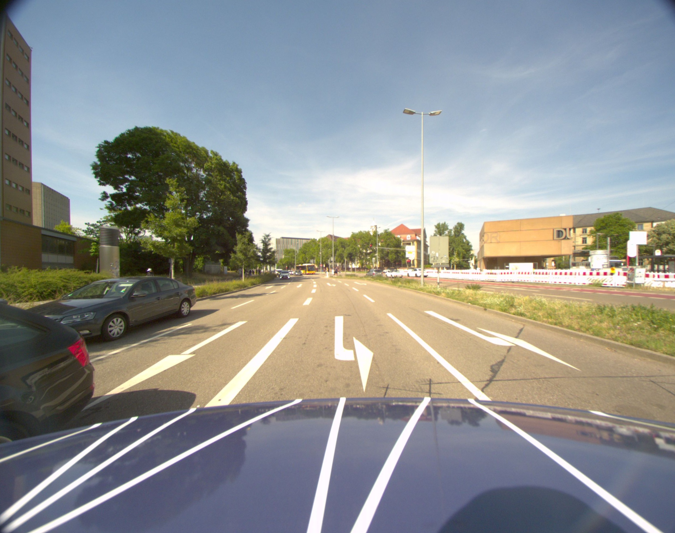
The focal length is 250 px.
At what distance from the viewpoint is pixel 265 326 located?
24.6ft

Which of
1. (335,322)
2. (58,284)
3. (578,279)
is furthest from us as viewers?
(578,279)

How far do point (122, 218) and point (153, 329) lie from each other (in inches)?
1392

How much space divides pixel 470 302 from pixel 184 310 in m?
10.9

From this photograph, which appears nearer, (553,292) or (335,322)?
(335,322)

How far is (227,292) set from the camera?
1826 cm

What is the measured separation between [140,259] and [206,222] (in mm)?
15113

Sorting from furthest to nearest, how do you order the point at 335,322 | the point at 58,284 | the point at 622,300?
the point at 58,284, the point at 622,300, the point at 335,322

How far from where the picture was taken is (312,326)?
7.22m

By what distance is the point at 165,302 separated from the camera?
7.69 m

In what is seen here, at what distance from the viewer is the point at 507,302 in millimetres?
9950

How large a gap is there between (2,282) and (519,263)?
4390cm

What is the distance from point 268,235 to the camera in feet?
119

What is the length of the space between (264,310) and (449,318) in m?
7.25

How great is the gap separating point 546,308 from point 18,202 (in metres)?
64.2

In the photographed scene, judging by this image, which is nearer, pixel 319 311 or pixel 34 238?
pixel 319 311

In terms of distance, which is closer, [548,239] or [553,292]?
[553,292]

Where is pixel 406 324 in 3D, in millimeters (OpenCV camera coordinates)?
(1975, 1669, 7070)

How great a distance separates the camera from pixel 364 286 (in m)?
21.8

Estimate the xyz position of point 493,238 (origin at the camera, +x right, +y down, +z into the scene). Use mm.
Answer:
(20629, -3629, 32676)

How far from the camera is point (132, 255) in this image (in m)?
36.6

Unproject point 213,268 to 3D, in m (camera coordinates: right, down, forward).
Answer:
(-23.38, 0.52, 47.59)

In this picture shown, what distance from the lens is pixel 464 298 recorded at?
11.6 meters
